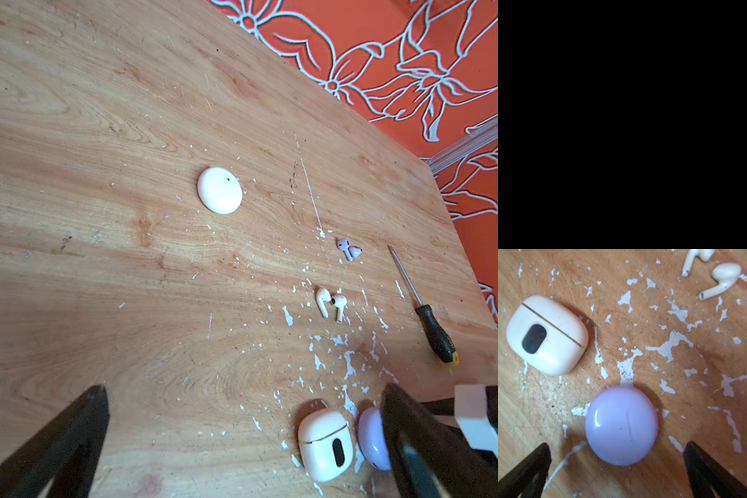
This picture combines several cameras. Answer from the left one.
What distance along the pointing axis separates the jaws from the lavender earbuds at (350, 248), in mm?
295 millimetres.

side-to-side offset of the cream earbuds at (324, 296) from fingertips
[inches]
3.9 inches to the right.

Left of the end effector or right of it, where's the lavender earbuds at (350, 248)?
Right.

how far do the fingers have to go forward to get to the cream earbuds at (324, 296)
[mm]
202 millimetres.

